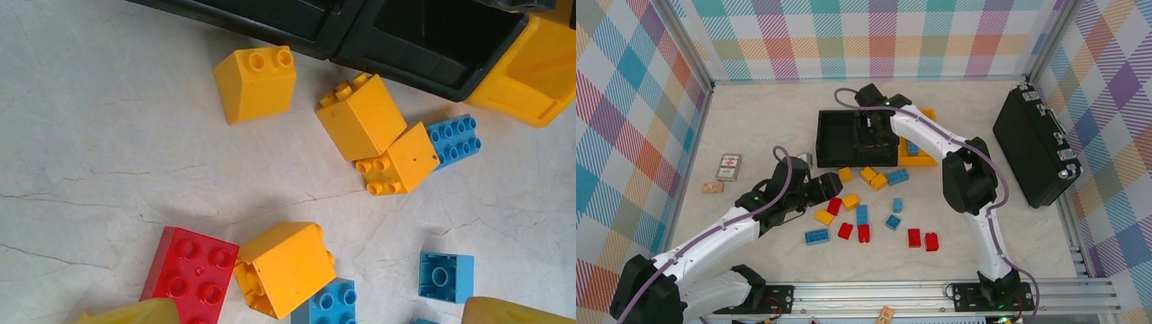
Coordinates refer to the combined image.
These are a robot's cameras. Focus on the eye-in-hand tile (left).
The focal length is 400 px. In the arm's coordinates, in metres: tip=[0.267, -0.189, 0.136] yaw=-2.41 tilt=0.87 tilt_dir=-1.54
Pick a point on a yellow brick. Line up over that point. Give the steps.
Yellow brick: pixel (287, 270)
Spot straight below the gripper: (180, 283)
Offset right in the image ≈ 0.047 m
Offset up in the image ≈ 0.004 m
Image right, in the arm's axes = (cos(yaw), sin(yaw)) = (cos(-2.41), sin(-2.41)) = (-0.744, -0.668)
Image up, in the arm's axes = (-sin(yaw), cos(yaw)) = (0.668, -0.744)
Move = offset right × image right + offset up × image up = 0.047 × (-0.744, -0.668) + 0.004 × (0.668, -0.744) = (-0.032, -0.034) m
Goal = tip + move = (0.267, -0.189) + (-0.032, -0.034) = (0.235, -0.223) m
Length of the move = √((-0.032)² + (-0.034)²) = 0.047 m
Lined up already (within 0.02 m)? 0.047 ≥ 0.02, so no
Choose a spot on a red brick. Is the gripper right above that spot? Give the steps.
Red brick: pixel (191, 284)
Spot straight below the gripper: (180, 283)
Offset right in the image ≈ 0.005 m
Offset up in the image ≈ 0.000 m
Image right, in the arm's axes = (cos(yaw), sin(yaw)) = (cos(-2.41), sin(-2.41)) = (-0.744, -0.668)
Image up, in the arm's axes = (-sin(yaw), cos(yaw)) = (0.668, -0.744)
Move = offset right × image right + offset up × image up = 0.005 × (-0.744, -0.668) + 0.000 × (0.668, -0.744) = (-0.004, -0.003) m
Goal = tip + move = (0.267, -0.189) + (-0.004, -0.003) = (0.263, -0.192) m
Length of the move = √((-0.004)² + (-0.003)²) = 0.005 m
Lined up (within 0.02 m)? 0.005 < 0.02, so yes
